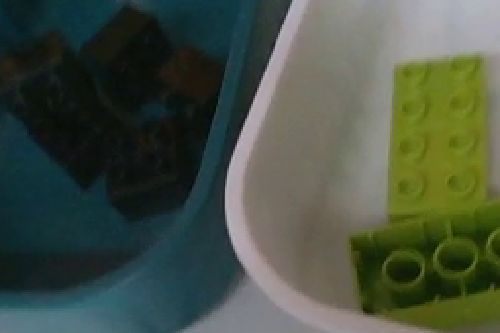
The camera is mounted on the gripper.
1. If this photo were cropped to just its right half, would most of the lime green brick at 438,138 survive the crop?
yes
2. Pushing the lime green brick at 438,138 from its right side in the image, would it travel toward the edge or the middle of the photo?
the middle
